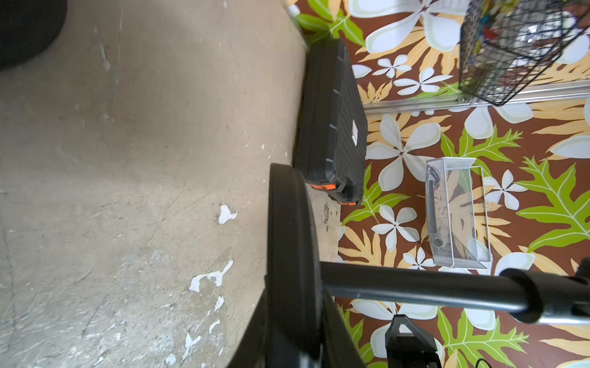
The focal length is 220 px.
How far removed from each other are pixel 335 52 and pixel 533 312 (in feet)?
1.396

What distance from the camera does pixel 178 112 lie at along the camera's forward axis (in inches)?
7.92

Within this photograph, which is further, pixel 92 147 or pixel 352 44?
pixel 352 44

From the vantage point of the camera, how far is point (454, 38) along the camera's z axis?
0.448 m

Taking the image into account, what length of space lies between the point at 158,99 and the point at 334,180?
294mm

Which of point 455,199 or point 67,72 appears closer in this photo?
point 67,72

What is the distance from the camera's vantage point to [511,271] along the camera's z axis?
11.7 cm

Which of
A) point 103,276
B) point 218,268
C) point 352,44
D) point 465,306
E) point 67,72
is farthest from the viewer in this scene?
point 352,44

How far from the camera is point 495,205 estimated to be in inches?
23.92

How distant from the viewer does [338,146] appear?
0.405 metres

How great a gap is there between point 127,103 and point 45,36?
49mm

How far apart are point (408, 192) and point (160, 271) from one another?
0.725 m

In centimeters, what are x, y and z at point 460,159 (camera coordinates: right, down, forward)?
(43.8, -6.1, 56.2)

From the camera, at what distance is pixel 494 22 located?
0.742 feet

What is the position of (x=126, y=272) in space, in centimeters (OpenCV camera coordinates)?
(-13.2, 6.5, 17.2)

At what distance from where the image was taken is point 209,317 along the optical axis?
24.9 cm

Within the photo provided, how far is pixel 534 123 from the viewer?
0.594m

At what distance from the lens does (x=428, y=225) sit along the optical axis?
60.0cm

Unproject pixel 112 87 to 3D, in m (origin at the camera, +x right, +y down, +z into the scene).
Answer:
(-0.132, -0.066, 0.156)

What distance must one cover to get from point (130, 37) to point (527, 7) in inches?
14.34

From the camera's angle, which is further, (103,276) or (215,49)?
(215,49)

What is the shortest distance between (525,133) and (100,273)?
0.931m

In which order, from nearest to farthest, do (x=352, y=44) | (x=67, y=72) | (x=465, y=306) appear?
(x=465, y=306)
(x=67, y=72)
(x=352, y=44)
